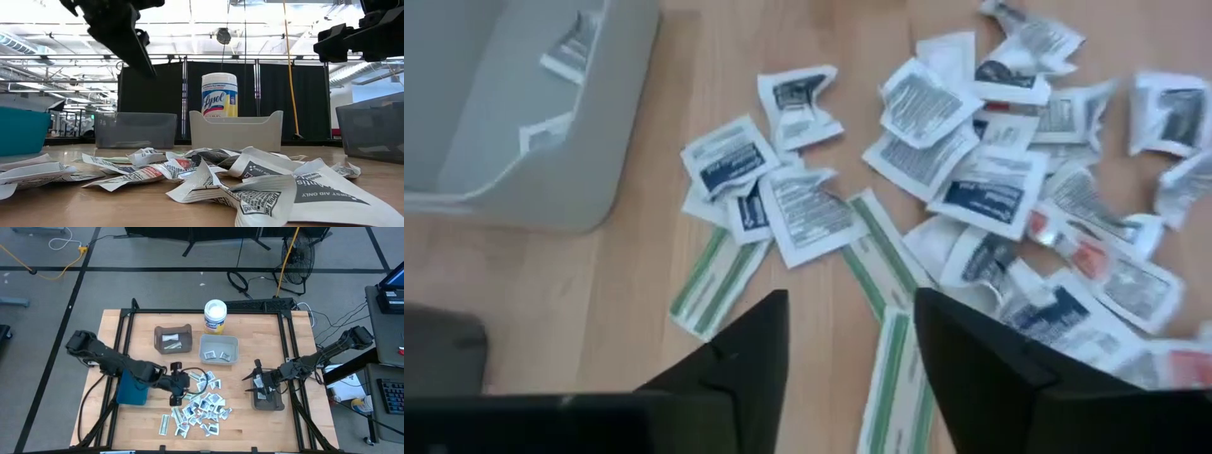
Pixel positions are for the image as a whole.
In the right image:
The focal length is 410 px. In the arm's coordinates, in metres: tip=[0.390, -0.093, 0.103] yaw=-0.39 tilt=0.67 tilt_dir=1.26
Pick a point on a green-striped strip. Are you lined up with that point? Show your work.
Green-striped strip: pixel (894, 366)
Where the gripper would land if lowered straight down: (846, 332)
Offset right in the picture: about 0.024 m
Offset up in the picture: about -0.016 m
Picture right, in the arm's axes = (cos(yaw), sin(yaw)) = (cos(-0.39), sin(-0.39)) = (0.925, -0.380)
Picture up, in the arm's axes = (-sin(yaw), cos(yaw)) = (0.380, 0.925)
Move = offset right * picture right + offset up * picture up = 0.024 * (0.925, -0.380) + (-0.016) * (0.380, 0.925) = (0.016, -0.024) m
Goal = tip + move = (0.390, -0.093) + (0.016, -0.024) = (0.406, -0.117) m
Length of the move = sqrt(0.016^2 + (-0.024)^2) = 0.029 m
Lined up (within 0.02 m)? 0.029 >= 0.02, so no
